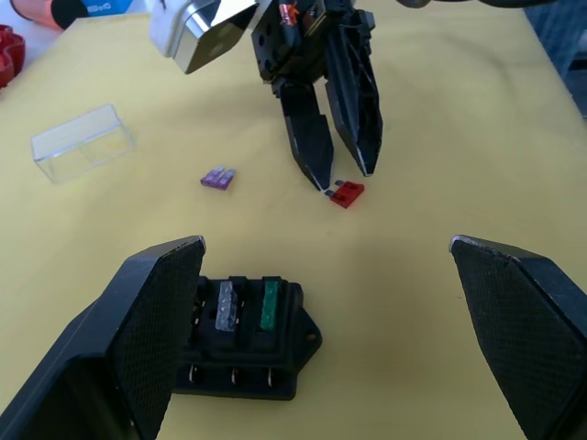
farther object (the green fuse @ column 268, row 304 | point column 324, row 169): point column 324, row 169
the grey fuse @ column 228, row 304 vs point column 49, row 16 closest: the grey fuse @ column 228, row 304
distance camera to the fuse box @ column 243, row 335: 140 mm
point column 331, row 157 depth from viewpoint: 230 mm
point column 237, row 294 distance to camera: 146 mm
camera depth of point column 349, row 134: 189 mm
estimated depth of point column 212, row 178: 241 mm
